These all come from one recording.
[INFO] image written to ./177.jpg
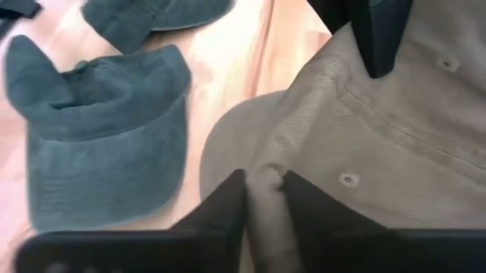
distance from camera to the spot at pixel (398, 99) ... 132 mm
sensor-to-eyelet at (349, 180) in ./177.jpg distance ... 136 mm
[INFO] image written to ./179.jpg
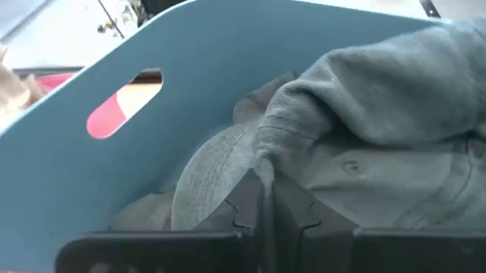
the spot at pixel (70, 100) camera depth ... 145 mm
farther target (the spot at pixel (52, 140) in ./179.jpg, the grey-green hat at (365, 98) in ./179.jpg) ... the spot at pixel (52, 140) in ./179.jpg
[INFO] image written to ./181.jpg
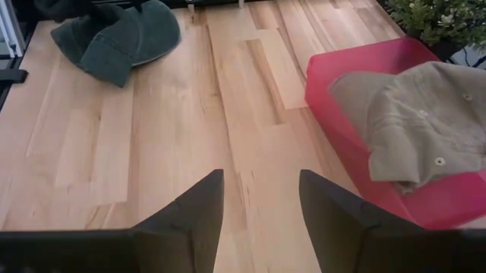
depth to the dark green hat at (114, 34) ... 379 mm
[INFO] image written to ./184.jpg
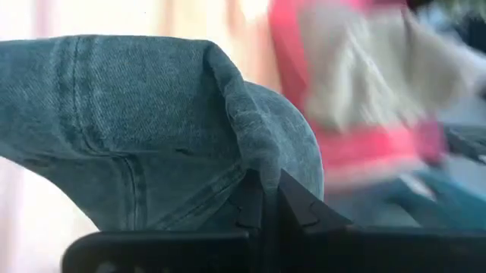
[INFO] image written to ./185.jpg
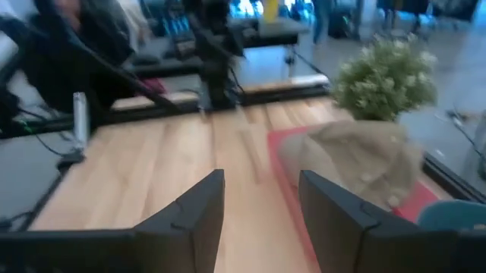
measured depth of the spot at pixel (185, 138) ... 630 mm
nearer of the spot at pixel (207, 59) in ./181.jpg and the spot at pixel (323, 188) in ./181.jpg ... the spot at pixel (323, 188) in ./181.jpg
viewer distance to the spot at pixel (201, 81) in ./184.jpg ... 117 mm
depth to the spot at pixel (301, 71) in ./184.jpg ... 272 mm
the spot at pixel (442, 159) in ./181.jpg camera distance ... 228 mm
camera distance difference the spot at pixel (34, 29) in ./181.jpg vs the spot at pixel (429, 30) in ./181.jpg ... 160 mm
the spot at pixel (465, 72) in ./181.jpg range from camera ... 246 mm
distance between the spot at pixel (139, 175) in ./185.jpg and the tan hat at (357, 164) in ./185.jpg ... 420 mm
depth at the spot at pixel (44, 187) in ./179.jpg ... 146 mm
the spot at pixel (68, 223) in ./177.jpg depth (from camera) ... 190 mm
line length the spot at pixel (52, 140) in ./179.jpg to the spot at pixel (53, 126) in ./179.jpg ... 8 mm
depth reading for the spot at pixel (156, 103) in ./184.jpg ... 116 mm
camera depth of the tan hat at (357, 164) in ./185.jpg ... 366 mm
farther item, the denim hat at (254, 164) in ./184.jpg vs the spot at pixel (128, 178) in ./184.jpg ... the spot at pixel (128, 178) in ./184.jpg
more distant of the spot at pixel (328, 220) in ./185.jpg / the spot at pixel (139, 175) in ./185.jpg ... the spot at pixel (139, 175) in ./185.jpg
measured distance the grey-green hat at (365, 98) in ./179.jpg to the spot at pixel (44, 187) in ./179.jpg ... 188 mm
